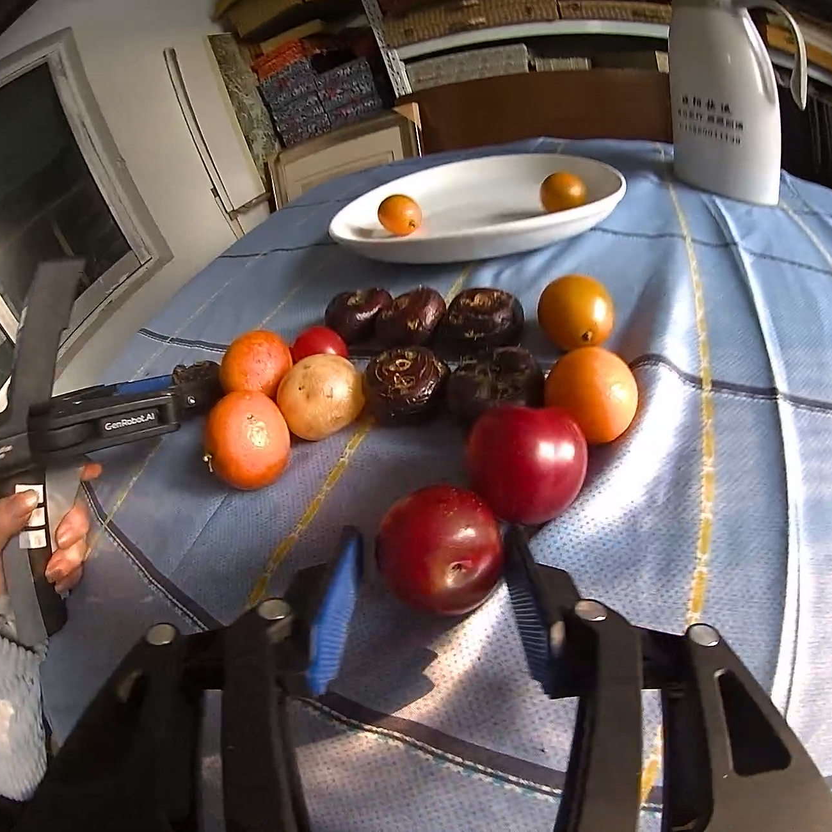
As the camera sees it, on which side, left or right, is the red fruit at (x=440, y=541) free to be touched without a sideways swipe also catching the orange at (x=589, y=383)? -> left
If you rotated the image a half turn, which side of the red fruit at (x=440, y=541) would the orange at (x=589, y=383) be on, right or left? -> left
